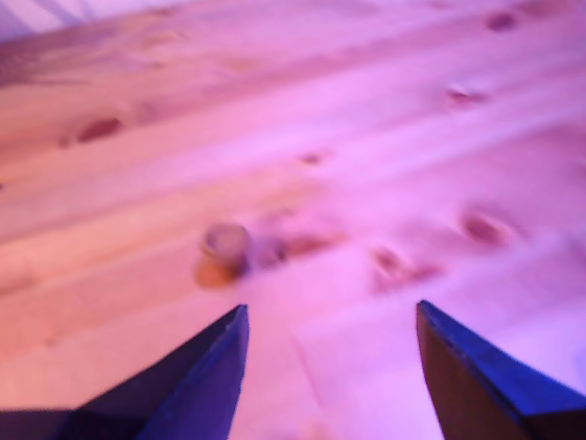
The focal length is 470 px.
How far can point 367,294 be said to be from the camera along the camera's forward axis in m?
0.281

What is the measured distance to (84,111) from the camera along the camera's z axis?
0.437m

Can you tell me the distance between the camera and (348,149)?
0.371 metres

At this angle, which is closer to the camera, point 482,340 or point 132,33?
point 482,340

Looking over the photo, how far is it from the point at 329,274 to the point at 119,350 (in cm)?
12.8

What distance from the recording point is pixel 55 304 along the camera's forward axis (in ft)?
0.971

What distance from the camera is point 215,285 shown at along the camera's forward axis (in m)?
0.295

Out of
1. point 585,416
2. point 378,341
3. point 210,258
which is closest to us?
point 585,416

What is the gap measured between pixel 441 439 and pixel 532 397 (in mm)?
167

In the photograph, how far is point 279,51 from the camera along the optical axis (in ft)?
1.580

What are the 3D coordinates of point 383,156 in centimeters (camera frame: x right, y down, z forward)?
(7.1, -5.0, 36.2)

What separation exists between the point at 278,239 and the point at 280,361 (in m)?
0.086

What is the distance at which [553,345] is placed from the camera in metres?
0.249

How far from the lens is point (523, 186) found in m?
0.329

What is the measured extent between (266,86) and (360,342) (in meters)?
0.271

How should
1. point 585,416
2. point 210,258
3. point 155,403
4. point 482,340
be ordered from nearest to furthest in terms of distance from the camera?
point 585,416, point 155,403, point 482,340, point 210,258

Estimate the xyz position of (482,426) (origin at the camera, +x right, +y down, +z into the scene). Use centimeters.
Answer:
(3.4, 3.7, 8.5)

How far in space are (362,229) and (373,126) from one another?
0.113m

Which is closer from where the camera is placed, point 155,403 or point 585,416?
point 585,416

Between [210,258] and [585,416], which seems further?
[210,258]

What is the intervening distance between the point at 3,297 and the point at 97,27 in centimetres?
34.9

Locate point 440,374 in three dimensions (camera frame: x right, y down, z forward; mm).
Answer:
(33, 35, 105)

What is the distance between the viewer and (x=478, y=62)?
0.438 metres
